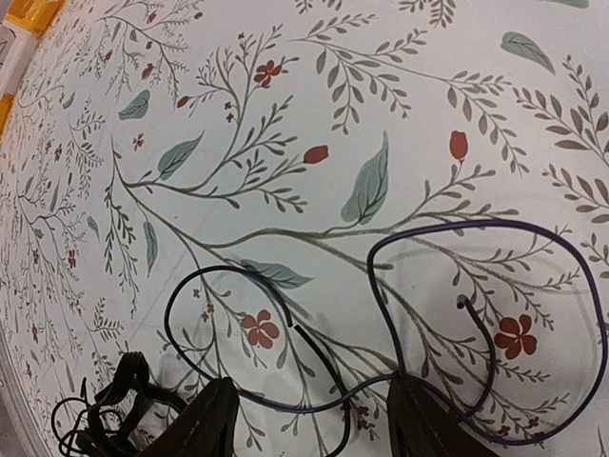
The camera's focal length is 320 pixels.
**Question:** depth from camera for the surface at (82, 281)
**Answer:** 7.0 inches

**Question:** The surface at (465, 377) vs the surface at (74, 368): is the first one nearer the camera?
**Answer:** yes

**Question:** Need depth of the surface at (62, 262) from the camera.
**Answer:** 7.7 inches

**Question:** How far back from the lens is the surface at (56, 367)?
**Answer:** 7.7 inches

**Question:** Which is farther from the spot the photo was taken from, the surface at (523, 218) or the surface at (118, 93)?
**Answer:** the surface at (118, 93)

